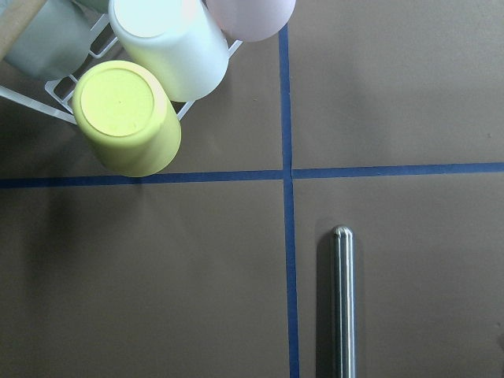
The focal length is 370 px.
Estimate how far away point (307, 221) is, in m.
0.374
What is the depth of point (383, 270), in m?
0.370
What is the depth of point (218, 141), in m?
0.380
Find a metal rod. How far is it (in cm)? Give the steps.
Pixel: (345, 361)
Edge pixels: (334, 302), (354, 301)
Size in the image = √((354 − 334)² + (302 − 301)²) = 20 px
Actual size ≈ 1.9 cm
Depth = focal length × actual size / size in the image = 370 × 1.9 / 20 = 35.1 cm
